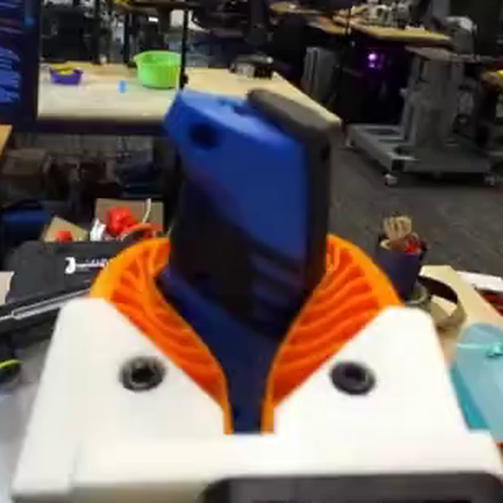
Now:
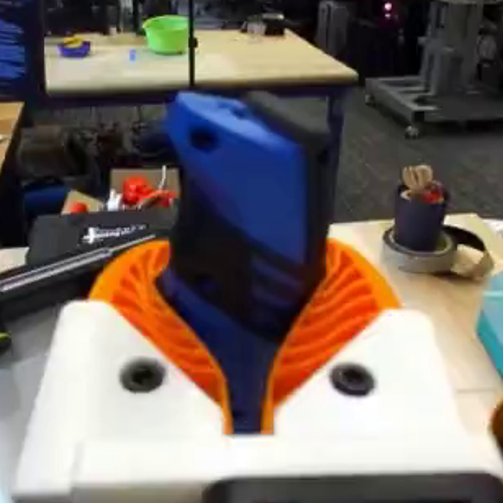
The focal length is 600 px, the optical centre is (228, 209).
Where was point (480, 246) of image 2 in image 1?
[454, 298]
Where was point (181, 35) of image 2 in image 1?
[171, 71]
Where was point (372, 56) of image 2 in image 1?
[355, 104]
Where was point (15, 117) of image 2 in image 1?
[3, 140]
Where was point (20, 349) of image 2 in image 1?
[27, 374]
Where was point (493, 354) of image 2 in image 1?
[462, 405]
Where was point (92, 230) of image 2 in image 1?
[74, 259]
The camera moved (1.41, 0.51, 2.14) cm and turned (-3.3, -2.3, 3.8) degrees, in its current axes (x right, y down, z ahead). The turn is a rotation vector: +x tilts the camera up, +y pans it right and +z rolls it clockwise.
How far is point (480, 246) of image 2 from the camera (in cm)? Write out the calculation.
Same point in image 1: (454, 298)
Lens distortion: small
Without the rotation = (454, 298) rotated by (3.3, 2.3, -3.8) degrees = (485, 248)
Parallax in x = 485 − 480 = 5 px, too small to triangulate
Depth by eye ≈ 88.1 cm
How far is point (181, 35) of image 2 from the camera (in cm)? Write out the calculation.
Same point in image 1: (171, 71)
Lens distortion: small
Without the rotation = (171, 71) rotated by (3.3, 2.3, -3.8) degrees = (184, 38)
Parallax in x = 184 − 181 = 3 px, too small to triangulate
Depth by eye ≈ 240.3 cm
